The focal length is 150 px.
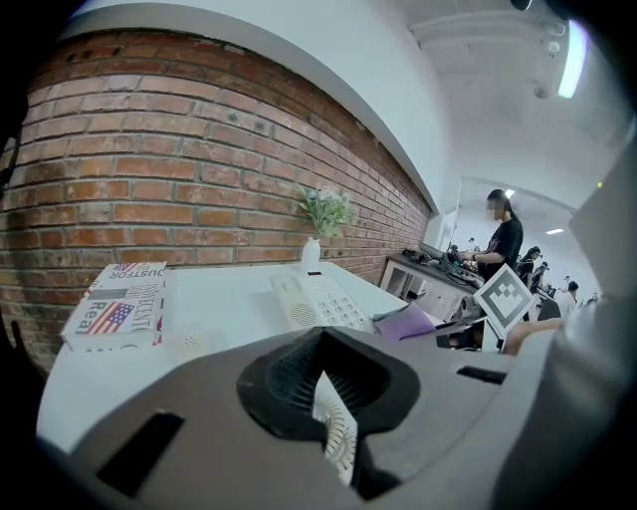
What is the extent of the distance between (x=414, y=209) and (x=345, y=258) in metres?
1.139

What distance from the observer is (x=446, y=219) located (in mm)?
2014

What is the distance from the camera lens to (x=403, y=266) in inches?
45.78

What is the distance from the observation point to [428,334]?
16.9 centimetres

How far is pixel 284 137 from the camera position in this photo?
42.0 centimetres

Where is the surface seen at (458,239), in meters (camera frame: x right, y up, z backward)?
(2.971, 0.313, -2.549)

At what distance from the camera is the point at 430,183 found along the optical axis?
1.080 metres

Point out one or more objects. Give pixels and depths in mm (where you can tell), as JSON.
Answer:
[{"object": "cloth", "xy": [410, 324], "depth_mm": 198}, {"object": "handset", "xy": [323, 404]}, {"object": "phone", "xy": [317, 298], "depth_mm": 291}, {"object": "person", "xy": [498, 245]}]

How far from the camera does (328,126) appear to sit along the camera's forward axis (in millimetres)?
502

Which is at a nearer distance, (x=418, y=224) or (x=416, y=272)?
(x=416, y=272)

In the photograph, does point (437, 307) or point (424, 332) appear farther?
point (437, 307)

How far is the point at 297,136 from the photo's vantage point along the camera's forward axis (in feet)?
1.464

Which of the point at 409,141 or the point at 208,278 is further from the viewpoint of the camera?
the point at 409,141

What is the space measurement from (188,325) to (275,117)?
59.7 centimetres

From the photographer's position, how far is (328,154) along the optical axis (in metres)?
0.553

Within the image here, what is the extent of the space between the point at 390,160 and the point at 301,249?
848 mm

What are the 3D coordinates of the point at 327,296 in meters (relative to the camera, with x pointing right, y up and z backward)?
(0.017, -0.088, -0.305)

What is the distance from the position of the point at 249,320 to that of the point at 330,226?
1.277ft
